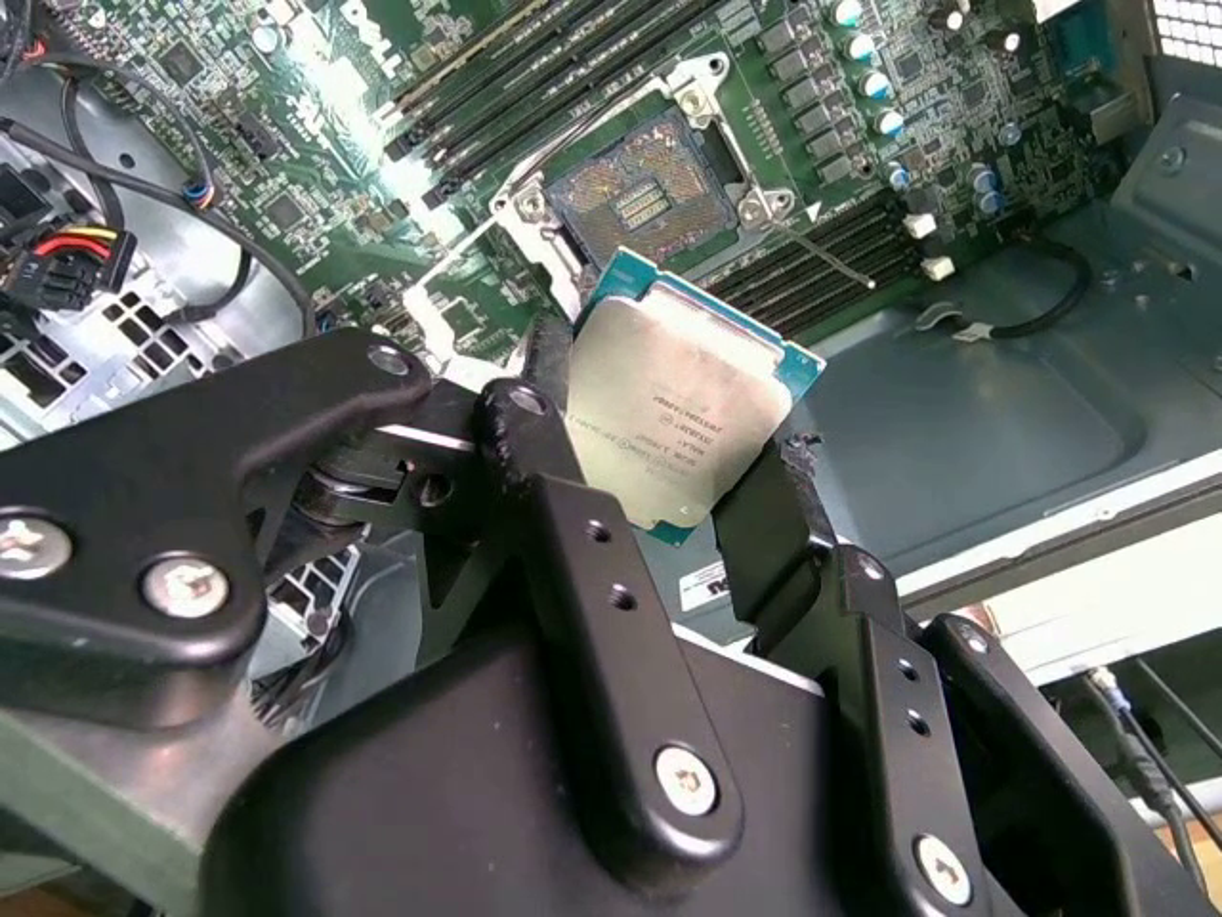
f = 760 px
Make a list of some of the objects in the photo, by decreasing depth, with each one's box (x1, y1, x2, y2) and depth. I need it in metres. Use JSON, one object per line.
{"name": "black cable", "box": [166, 248, 254, 323], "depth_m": 0.331}
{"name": "green computer motherboard", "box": [46, 0, 1119, 359], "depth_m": 0.284}
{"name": "black cable", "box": [61, 76, 126, 231], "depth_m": 0.278}
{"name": "black cable", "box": [0, 118, 317, 338], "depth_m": 0.260}
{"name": "black cable", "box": [989, 237, 1094, 340], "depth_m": 0.254}
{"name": "black power connector", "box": [4, 231, 137, 311], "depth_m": 0.226}

